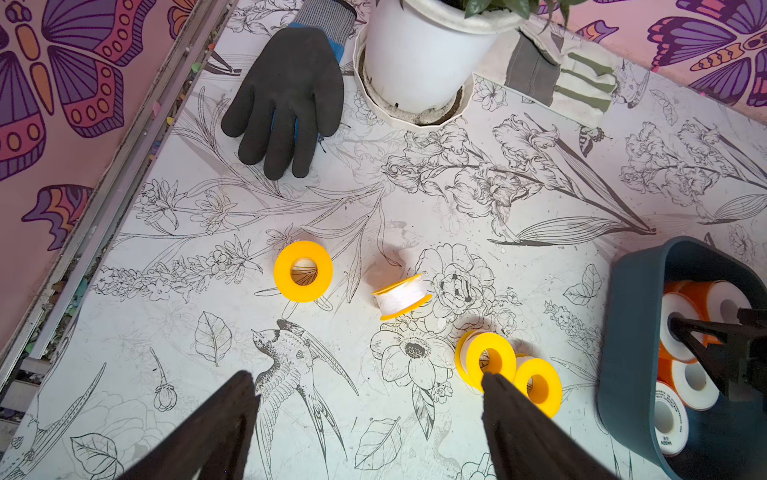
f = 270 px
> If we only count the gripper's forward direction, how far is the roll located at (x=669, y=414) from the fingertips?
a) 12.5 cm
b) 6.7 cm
a
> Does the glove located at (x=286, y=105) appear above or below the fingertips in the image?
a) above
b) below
a
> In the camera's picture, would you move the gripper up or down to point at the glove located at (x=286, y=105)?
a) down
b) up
b
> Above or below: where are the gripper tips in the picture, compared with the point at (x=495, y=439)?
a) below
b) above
b
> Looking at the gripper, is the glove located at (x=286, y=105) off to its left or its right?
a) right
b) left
b
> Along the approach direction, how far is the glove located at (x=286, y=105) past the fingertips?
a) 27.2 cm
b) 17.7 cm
a
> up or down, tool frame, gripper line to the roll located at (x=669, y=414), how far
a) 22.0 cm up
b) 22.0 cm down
b
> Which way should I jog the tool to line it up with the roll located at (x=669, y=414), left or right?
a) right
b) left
a
